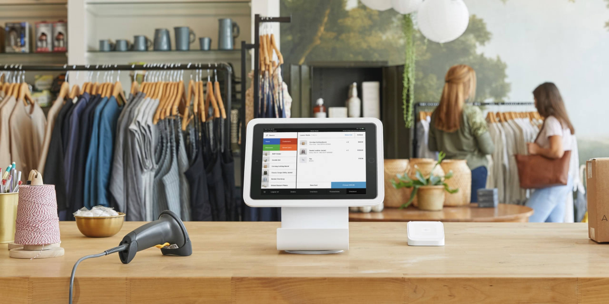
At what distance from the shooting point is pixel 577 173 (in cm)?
419

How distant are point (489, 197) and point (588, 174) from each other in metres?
1.63

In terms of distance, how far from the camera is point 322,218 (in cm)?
114

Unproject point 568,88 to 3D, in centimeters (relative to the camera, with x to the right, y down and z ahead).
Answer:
(259, -62, 471)

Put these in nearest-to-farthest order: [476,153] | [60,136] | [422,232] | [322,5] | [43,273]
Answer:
[43,273], [422,232], [60,136], [476,153], [322,5]

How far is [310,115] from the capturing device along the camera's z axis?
439 cm

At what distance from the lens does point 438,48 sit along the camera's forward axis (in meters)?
4.70

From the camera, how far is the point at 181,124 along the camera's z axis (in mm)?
2893

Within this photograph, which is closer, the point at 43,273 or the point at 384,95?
the point at 43,273

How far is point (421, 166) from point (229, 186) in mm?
1144

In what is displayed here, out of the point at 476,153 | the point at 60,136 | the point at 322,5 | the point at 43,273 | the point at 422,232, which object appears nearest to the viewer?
the point at 43,273

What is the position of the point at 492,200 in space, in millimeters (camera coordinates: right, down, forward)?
(1121, 286, 2854)

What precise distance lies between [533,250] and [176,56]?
3542 millimetres

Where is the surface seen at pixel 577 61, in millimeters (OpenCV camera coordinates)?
(2678, -886, 4699)

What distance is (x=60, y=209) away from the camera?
8.52ft

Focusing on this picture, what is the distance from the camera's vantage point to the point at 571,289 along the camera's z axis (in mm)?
903

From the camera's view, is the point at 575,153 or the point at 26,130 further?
the point at 575,153

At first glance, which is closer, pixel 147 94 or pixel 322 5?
pixel 147 94

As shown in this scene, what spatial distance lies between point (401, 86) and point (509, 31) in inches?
56.2

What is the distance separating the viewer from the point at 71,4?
153 inches

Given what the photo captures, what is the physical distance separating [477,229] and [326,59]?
3.43 meters

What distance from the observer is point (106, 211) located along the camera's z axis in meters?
1.34

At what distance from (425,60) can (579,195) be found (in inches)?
76.7
